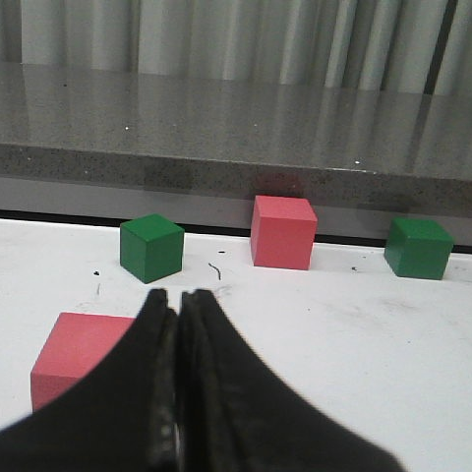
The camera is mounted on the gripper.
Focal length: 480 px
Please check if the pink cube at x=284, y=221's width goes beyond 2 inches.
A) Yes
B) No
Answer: A) Yes
